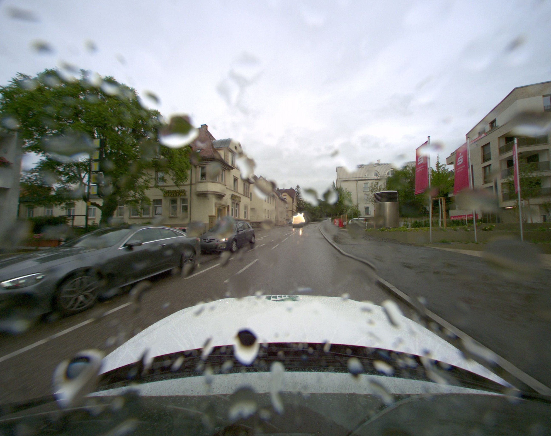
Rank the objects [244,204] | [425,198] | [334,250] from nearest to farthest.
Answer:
[334,250] < [244,204] < [425,198]

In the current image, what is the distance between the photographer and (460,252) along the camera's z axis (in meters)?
8.53

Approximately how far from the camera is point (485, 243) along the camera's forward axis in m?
10.9

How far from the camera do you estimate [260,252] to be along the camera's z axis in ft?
30.4

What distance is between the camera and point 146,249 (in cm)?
474

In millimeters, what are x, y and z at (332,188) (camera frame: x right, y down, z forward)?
(16226, -8661, 63156)

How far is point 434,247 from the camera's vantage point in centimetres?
1041

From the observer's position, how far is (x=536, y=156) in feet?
77.7

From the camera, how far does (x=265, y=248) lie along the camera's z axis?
34.3 feet

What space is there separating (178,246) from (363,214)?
48.3m

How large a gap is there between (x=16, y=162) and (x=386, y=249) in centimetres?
2101

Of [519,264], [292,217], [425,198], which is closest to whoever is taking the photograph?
[519,264]

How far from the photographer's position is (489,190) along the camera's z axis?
27613mm

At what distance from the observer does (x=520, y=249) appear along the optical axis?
35.7 feet

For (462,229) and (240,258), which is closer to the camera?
(240,258)

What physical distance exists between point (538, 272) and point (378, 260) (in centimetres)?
387

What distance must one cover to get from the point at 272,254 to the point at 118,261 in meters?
5.56

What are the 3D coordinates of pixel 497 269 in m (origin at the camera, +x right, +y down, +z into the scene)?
(6.13, 1.47, 5.78)

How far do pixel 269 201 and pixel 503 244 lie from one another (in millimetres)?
36197

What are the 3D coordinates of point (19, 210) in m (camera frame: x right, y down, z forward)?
(-15.30, -0.36, 12.13)

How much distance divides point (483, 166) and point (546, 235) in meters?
21.7

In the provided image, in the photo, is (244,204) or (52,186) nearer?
(52,186)

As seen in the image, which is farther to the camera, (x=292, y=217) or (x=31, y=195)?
(x=292, y=217)
